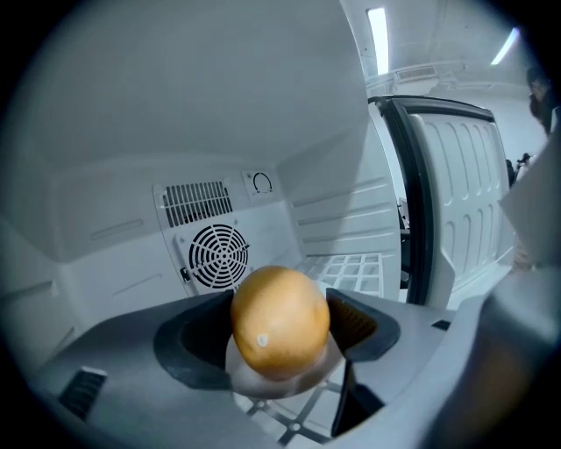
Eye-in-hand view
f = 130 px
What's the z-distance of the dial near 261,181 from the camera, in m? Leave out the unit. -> 0.235
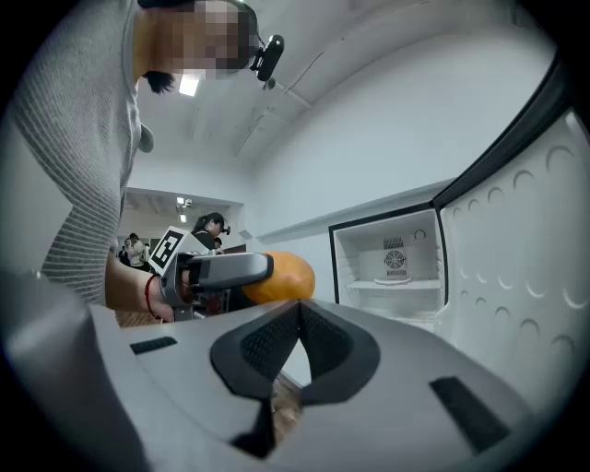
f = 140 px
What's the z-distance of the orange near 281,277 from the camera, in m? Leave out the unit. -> 0.125
